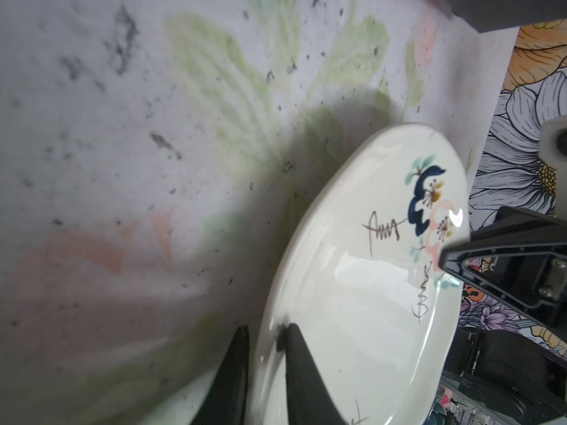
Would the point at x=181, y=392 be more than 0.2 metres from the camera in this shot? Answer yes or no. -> No.
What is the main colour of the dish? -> The dish is mainly white.
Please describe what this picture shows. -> The picture is a close view of a tilted, decorated dish beside black gripper parts, above a pale patterned surface with a boldly floral area at the right.
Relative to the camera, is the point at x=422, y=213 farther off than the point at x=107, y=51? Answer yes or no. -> Yes.
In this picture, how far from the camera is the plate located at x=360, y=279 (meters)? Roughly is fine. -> 0.14 metres.
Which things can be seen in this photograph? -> In view are a decorated dish, black gripper parts, a pale patterned surface, a bold floral pattern and a dark grey object at the top edge.
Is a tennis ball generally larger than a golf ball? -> Yes, a tennis ball is generally larger than a golf ball.
